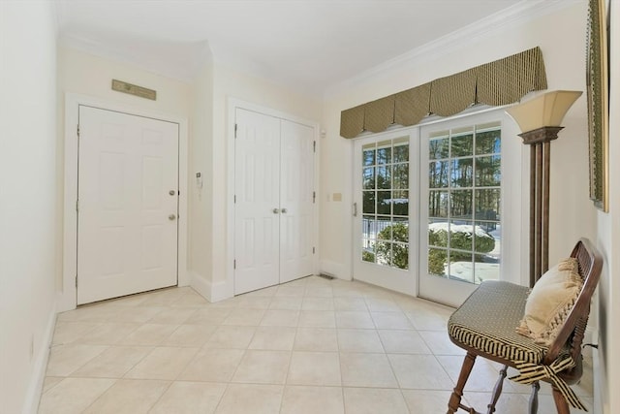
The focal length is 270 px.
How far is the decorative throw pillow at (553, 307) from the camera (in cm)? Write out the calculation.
Opposite edges: (573, 257), (531, 339)
True span ~ 35.3 cm
Span in pixels = sqrt((573 - 531)**2 + (339 - 257)**2) = 92 px
Depth = focal length * true span / span in pixels = 270 * 35.3 / 92 = 103.6 cm
